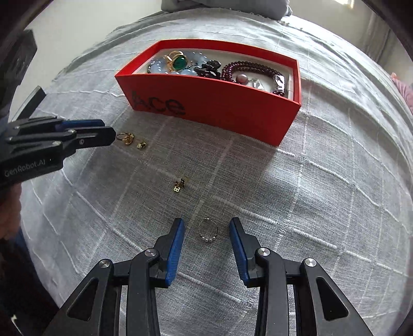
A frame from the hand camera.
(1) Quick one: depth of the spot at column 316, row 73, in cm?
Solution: around 18.6 centimetres
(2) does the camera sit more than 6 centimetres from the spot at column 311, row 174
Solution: yes
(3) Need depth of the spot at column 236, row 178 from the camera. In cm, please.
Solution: around 13.2 centimetres
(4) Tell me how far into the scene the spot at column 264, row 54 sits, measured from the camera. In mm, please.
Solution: around 127 millimetres
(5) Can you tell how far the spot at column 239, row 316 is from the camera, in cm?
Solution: around 9.2 centimetres
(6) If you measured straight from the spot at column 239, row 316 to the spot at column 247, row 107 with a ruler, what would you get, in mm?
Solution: around 167 millimetres
